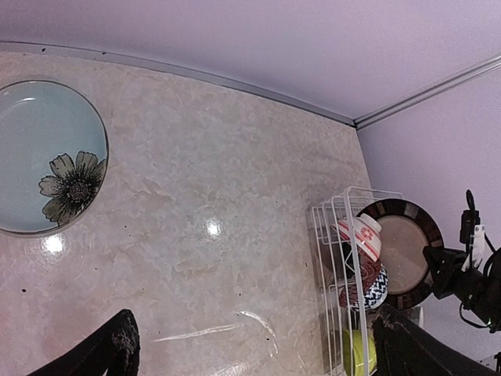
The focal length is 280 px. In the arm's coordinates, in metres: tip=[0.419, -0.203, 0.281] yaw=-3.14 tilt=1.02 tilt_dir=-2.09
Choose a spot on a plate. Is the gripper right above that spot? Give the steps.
Plate: pixel (52, 133)
Going straight down, the gripper lands at: (113, 296)
Error right in the image ~ -0.113 m
Error up in the image ~ 0.186 m
Image right, in the arm's axes = (cos(yaw), sin(yaw)) = (cos(-3.14), sin(-3.14)) = (-1.000, -0.002)
Image up, in the arm's axes = (-sin(yaw), cos(yaw)) = (0.002, -1.000)
Move = error right * image right + error up * image up = -0.113 * (-1.000, -0.002) + 0.186 * (0.002, -1.000) = (0.113, -0.186) m
New position = tip + move = (0.419, -0.203) + (0.113, -0.186) = (0.532, -0.389) m
Length of the move = sqrt(0.113**2 + (-0.186)**2) = 0.218 m
Lined up (within 0.02 m)? 0.218 >= 0.02, so no
